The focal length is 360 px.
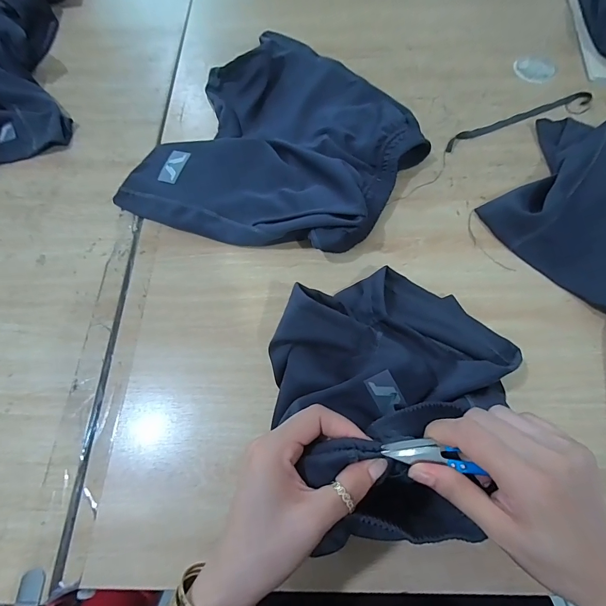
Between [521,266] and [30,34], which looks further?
[30,34]

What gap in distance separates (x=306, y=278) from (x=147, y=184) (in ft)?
0.83

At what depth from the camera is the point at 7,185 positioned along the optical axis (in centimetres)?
50.3

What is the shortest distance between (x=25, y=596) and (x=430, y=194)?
0.61 metres

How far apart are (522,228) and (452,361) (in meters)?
0.20

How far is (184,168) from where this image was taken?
1.616 feet

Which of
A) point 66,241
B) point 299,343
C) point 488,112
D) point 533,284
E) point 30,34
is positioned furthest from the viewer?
point 30,34

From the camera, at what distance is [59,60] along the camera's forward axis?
61.2cm

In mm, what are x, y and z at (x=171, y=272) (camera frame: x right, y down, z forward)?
(-165, -39, 447)

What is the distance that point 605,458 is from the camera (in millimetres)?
351

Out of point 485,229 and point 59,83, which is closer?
point 485,229

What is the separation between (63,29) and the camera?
652 millimetres

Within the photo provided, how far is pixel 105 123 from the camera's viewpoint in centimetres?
55.4

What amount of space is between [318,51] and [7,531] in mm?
762

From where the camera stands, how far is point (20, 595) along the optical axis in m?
0.32

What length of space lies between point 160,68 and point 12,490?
24.97 inches

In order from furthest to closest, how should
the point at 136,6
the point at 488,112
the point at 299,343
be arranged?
the point at 136,6 > the point at 488,112 > the point at 299,343

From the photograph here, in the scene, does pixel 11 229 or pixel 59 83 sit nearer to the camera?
pixel 11 229

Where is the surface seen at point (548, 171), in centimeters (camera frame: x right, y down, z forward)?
(33.9, -18.1, 49.0)

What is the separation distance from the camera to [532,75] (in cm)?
57.1

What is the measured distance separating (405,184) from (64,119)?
0.51 metres

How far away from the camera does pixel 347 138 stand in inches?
19.95

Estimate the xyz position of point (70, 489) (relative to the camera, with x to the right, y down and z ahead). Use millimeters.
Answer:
(-233, 187, 355)
